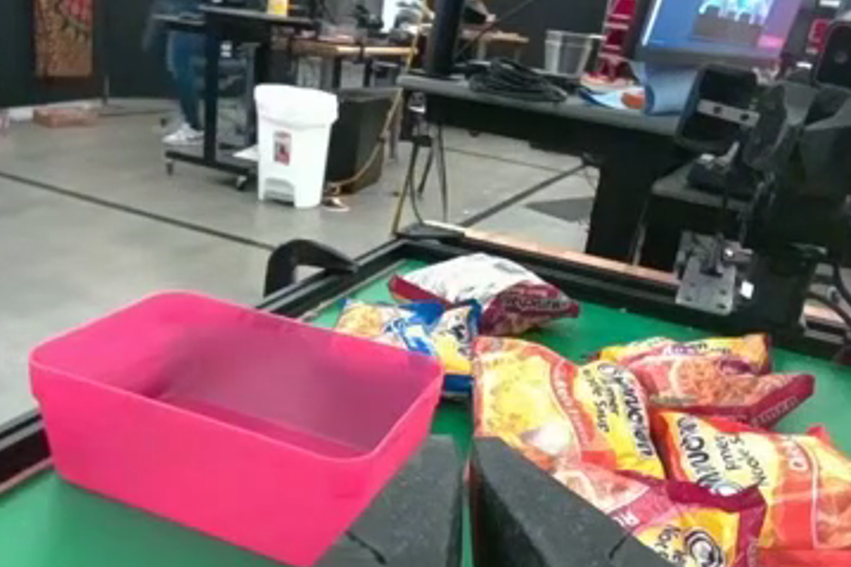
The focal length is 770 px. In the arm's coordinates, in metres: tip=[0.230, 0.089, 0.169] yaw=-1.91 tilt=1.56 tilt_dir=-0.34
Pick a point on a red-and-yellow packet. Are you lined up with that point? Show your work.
Red-and-yellow packet: at (845, 530)
Going straight down, the gripper lands: below the picture
Gap right in the picture ≈ 0.232 m
Gap up in the picture ≈ 0.226 m
Picture right, in the arm's axes = (cos(yaw), sin(yaw)) = (cos(-1.91), sin(-1.91)) = (-0.333, -0.943)
Picture up, in the arm's axes = (-sin(yaw), cos(yaw)) = (0.943, -0.333)
Move = gap right × picture right + gap up × picture up = 0.232 × (-0.333, -0.943) + 0.226 × (0.943, -0.333) = (0.136, -0.294) m
Target = tip + move = (0.230, 0.089) + (0.136, -0.294) = (0.366, -0.205) m
Length of the move = √(0.136² + (-0.294)²) = 0.324 m
Lined up (within 0.02 m)? 0.324 ≥ 0.02, so no
